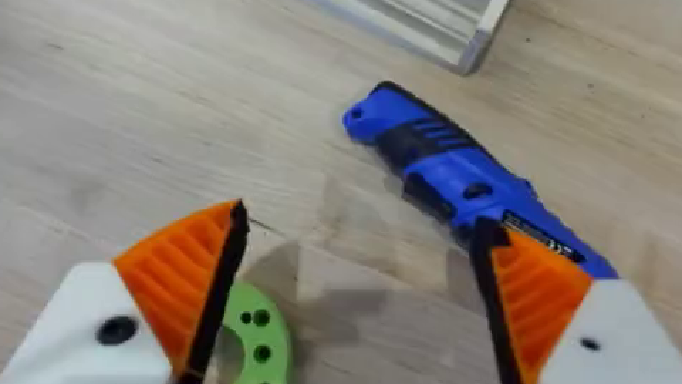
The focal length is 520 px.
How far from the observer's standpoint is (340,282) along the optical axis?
0.314 meters

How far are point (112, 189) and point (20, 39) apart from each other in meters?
0.123

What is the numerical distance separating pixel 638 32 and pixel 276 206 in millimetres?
288

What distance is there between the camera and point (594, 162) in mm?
343

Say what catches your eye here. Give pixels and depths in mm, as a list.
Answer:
- utility knife [459, 174]: 296 mm
- green disc [250, 346]: 283 mm

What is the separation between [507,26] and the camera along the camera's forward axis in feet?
1.203

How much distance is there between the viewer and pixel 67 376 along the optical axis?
0.433 feet

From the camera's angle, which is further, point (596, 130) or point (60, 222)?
point (596, 130)

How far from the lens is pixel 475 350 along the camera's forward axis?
0.308 metres

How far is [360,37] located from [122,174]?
0.179 meters

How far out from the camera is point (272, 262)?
1.032ft

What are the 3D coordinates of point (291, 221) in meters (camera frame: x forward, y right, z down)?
(0.322, -0.030, 0.018)

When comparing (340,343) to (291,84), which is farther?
(291,84)

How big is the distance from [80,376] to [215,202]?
0.638 ft

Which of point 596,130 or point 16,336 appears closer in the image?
point 16,336

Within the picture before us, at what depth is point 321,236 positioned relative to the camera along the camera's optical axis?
320 millimetres

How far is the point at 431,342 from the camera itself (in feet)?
1.010

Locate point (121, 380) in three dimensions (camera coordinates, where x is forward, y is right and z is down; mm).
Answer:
(130, -55, 47)
